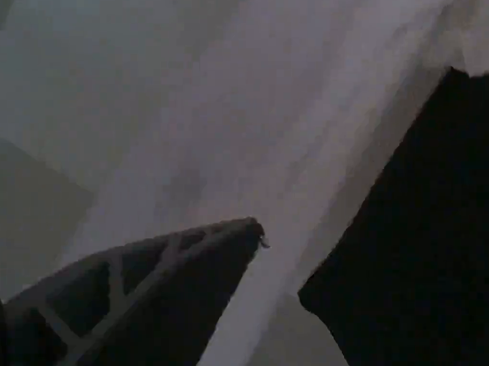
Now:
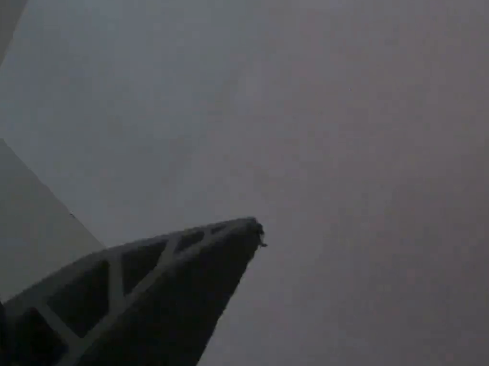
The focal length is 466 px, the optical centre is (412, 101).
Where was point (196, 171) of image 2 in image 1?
[162, 109]
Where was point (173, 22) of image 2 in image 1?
[132, 1]
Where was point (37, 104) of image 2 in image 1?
[16, 96]
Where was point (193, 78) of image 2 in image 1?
[151, 37]
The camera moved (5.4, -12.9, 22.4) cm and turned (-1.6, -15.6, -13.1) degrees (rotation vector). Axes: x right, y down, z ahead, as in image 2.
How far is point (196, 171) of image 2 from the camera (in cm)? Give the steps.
In image 1: (162, 109)
Lens distortion: too large to triangulate
Estimated depth: about 42.9 cm
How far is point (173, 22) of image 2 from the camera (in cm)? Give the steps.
In image 1: (132, 1)
Lens distortion: too large to triangulate
Estimated depth: about 38.1 cm
